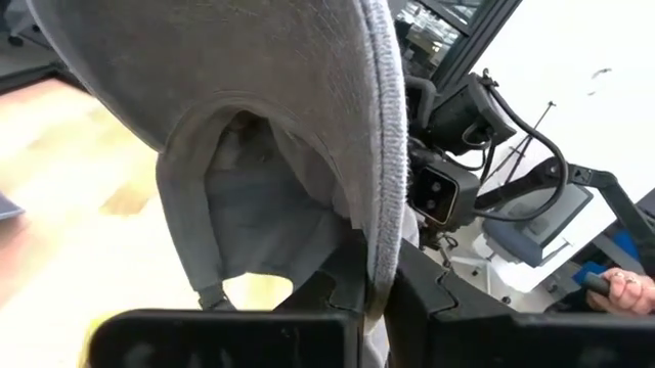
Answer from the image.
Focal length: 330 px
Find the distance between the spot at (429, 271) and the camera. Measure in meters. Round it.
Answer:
0.07 meters
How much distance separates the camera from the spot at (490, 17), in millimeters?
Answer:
737 millimeters
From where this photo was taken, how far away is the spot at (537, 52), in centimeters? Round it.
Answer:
294 centimeters
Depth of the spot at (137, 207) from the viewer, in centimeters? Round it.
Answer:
52 centimeters
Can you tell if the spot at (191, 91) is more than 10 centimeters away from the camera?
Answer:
yes
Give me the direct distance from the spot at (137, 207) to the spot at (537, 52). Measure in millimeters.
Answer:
3476 millimeters
